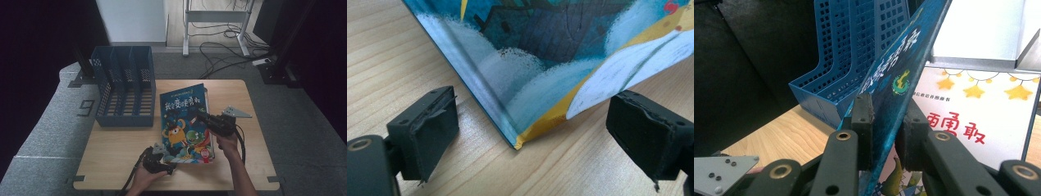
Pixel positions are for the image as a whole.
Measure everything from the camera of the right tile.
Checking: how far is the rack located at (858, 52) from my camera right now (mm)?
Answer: Maybe 428 millimetres.
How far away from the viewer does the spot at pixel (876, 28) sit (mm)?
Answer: It's about 350 millimetres away.
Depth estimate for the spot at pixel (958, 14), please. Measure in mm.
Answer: Around 1516 millimetres.
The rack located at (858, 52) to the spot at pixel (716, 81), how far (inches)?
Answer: Close to 37.7 inches.
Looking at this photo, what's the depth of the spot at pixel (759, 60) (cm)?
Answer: Maybe 108.8 centimetres.
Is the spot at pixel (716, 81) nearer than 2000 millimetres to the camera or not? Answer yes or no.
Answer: yes
